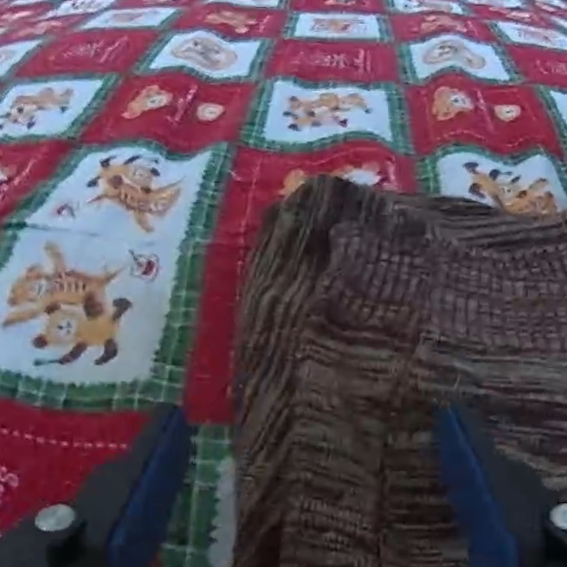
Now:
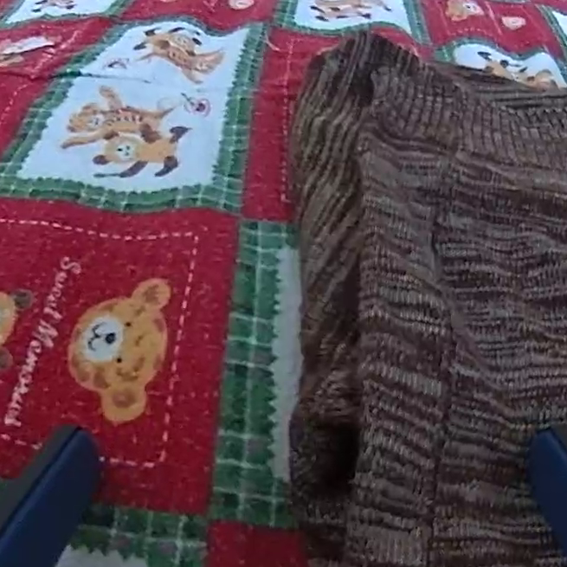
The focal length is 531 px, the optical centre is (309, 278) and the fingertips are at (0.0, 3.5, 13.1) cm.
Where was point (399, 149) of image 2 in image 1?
[350, 344]
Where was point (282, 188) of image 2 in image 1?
[229, 378]
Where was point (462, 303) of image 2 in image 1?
[410, 543]
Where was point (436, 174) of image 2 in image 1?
[389, 381]
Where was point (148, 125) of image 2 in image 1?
[91, 295]
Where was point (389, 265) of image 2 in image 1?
[311, 520]
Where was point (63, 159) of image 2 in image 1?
[2, 342]
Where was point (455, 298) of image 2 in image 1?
[400, 539]
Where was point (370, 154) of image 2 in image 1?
[310, 364]
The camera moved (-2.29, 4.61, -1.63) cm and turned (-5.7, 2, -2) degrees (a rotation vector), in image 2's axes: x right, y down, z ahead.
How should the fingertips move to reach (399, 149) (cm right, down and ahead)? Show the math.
In image 1: (350, 344)
Lens distortion: small
Without the rotation = (350, 344) rotated by (5.7, -2, 2) degrees = (330, 292)
Parallax in y = 292 - 149 = 143 px
Pixels from centre = 292 - 278 = 14 px
Depth = (focal length * move down - pixels from centre * move ahead) / parallax = (531 * 4.61 - 14 * (-1.63)) / 143 = (2447.91 - (-22.82)) / 143 = 2470.73 / 143 = 17.3 cm
Right of the camera = (x - centre x) * depth / focal length = (399 - 309) * 17.3 / 531 = 2.9 cm
Down from the camera = (y - centre y) * depth / focal length = (149 - 278) * 17.3 / 531 = -4.2 cm
From the fingertips = (right, down, depth) - fingertips = (2.9, -4.2, 17.3) - (0.0, 3.5, 13.1) = (2.9, -7.7, 4.2) cm
Between the fingers? no
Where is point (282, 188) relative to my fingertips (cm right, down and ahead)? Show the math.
In image 1: (229, 378)
Lens distortion: small
Without the rotation = (229, 378) rotated by (5.7, -2, 2) degrees = (209, 321)
Parallax in y = 321 - 188 = 133 px
Pixels from centre = 321 - 278 = 43 px
Depth = (focal length * move down - pixels from centre * move ahead) / parallax = (531 * 4.61 - 43 * (-1.63)) / 133 = (2447.91 - (-70.09)) / 133 = 2518 / 133 = 18.9 cm
Right of the camera = (x - centre x) * depth / focal length = (282 - 309) * 18.9 / 531 = -1.0 cm
Down from the camera = (y - centre y) * depth / focal length = (188 - 278) * 18.9 / 531 = -3.2 cm
From the fingertips = (right, down, depth) - fingertips = (-1.0, -3.2, 18.9) - (0.0, 3.5, 13.1) = (-1.0, -6.7, 5.8) cm
Between the fingers? no
